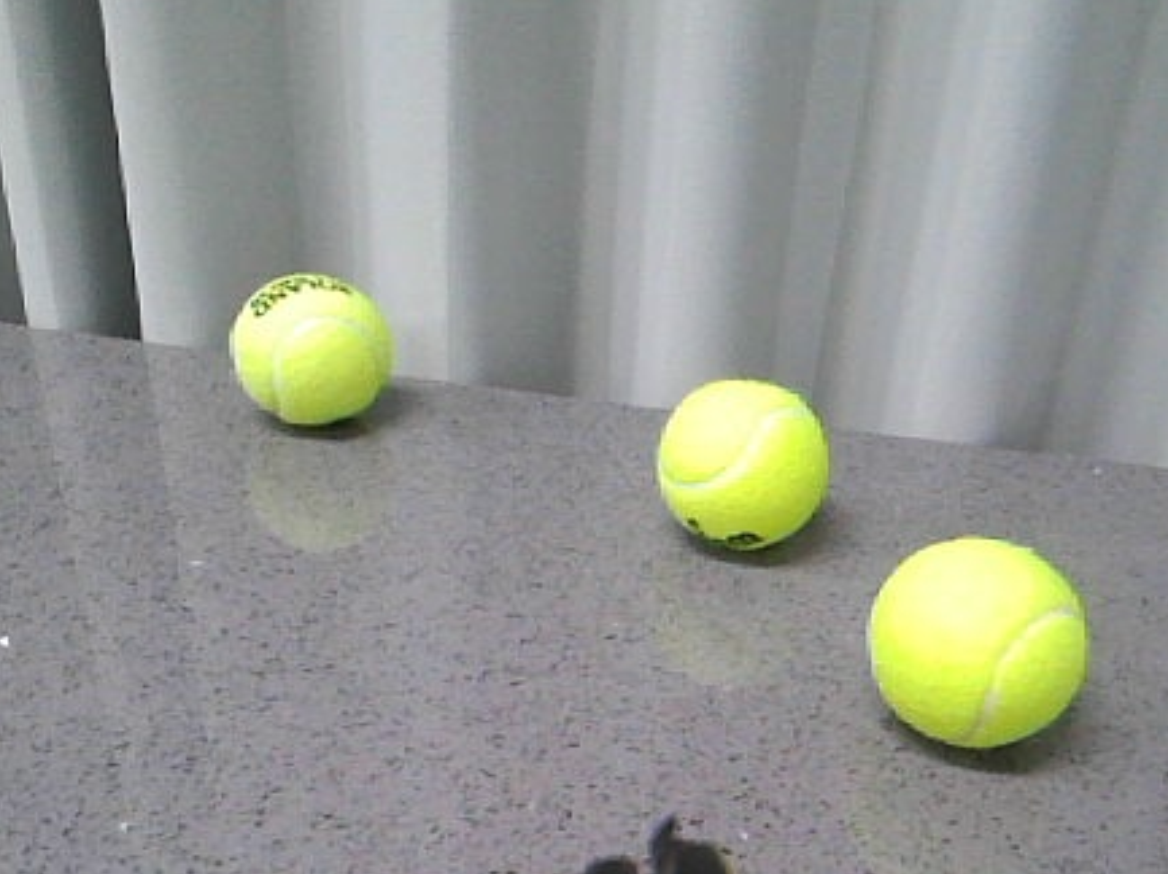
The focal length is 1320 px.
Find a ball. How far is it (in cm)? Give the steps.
Pixel: (977, 643)
Endpoints: (867, 643), (1088, 643)
Span in the image = 1088 - 867 = 221 px
Actual span ≈ 6.6 cm
Distance from the camera = focal length * actual span / span in the image = 1320 * 6.6 / 221 = 39.4 cm
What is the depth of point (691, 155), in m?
0.596
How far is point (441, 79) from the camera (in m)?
0.587
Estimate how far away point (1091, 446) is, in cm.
67.1
